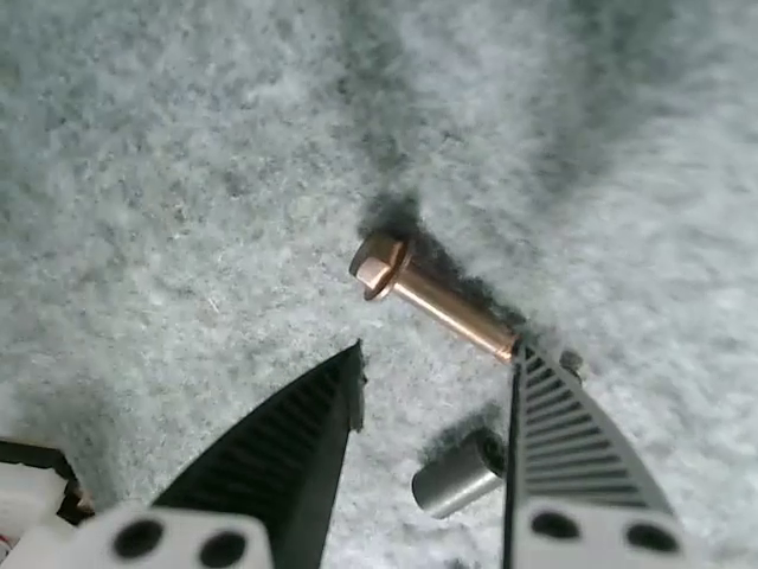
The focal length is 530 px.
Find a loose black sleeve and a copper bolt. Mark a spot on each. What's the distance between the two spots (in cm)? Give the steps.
Loose black sleeve: at (456, 473), depth ≈ 17.2 cm
Copper bolt: at (432, 296), depth ≈ 14.4 cm
Gap across the image ≈ 5.8 cm
Depth gap = 17.2 − 14.4 = 2.8 cm
Distance = √(gap across the image² + depth gap²) = √(5.8² + 2.8²) = 6.4 cm
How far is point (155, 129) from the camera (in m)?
0.141
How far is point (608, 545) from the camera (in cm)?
6.5
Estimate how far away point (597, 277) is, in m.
0.139
